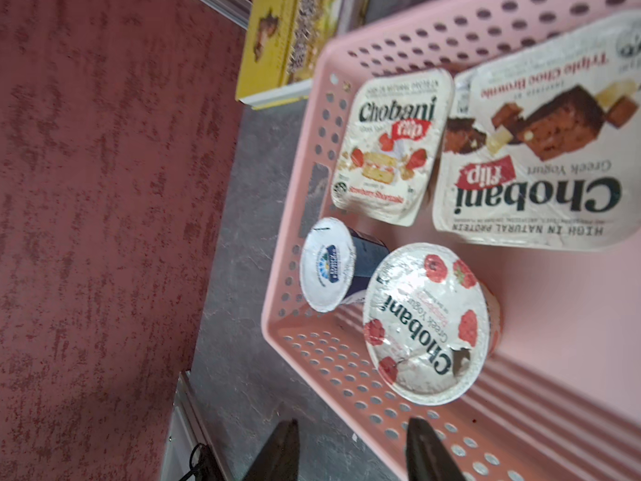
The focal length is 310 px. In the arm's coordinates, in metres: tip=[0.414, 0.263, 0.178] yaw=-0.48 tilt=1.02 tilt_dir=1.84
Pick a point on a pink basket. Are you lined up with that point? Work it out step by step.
Pink basket: pixel (574, 478)
Where the gripper would land if lowered straight down: (532, 385)
Offset right in the picture ~ 0.016 m
Offset up in the picture ~ -0.047 m
Picture right, in the arm's axes = (cos(yaw), sin(yaw)) = (cos(-0.48), sin(-0.48)) = (0.887, -0.462)
Picture up, in the arm's axes = (-sin(yaw), cos(yaw)) = (0.462, 0.887)
Move = offset right * picture right + offset up * picture up = 0.016 * (0.887, -0.462) + (-0.047) * (0.462, 0.887) = (-0.008, -0.049) m
Target = tip + move = (0.414, 0.263) + (-0.008, -0.049) = (0.406, 0.214) m
Length of the move = sqrt((-0.008)**2 + (-0.049)**2) = 0.050 m
Lined up (within 0.02 m)? 0.050 >= 0.02, so no
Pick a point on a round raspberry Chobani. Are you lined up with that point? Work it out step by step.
Round raspberry Chobani: pixel (432, 327)
Where the gripper would land if lowered straight down: (532, 385)
Offset right in the picture ~ -0.041 m
Offset up in the picture ~ 0.033 m
Picture right, in the arm's axes = (cos(yaw), sin(yaw)) = (cos(-0.48), sin(-0.48)) = (0.887, -0.462)
Picture up, in the arm's axes = (-sin(yaw), cos(yaw)) = (0.462, 0.887)
Move = offset right * picture right + offset up * picture up = -0.041 * (0.887, -0.462) + 0.033 * (0.462, 0.887) = (-0.021, 0.048) m
Target = tip + move = (0.414, 0.263) + (-0.021, 0.048) = (0.393, 0.311) m
Length of the move = sqrt((-0.021)**2 + 0.048**2) = 0.052 m
Lined up (within 0.02 m)? 0.052 >= 0.02, so no
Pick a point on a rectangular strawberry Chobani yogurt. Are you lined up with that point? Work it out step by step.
Rectangular strawberry Chobani yogurt: pixel (401, 106)
Where the gripper would land if lowered straight down: (532, 385)
Offset right in the picture ~ -0.059 m
Offset up in the picture ~ 0.194 m
Picture right, in the arm's axes = (cos(yaw), sin(yaw)) = (cos(-0.48), sin(-0.48)) = (0.887, -0.462)
Picture up, in the arm's axes = (-sin(yaw), cos(yaw)) = (0.462, 0.887)
Move = offset right * picture right + offset up * picture up = -0.059 * (0.887, -0.462) + 0.194 * (0.462, 0.887) = (0.037, 0.199) m
Target = tip + move = (0.414, 0.263) + (0.037, 0.199) = (0.451, 0.462) m
Length of the move = sqrt(0.037**2 + 0.199**2) = 0.202 m
Lined up (within 0.02 m)? 0.202 >= 0.02, so no
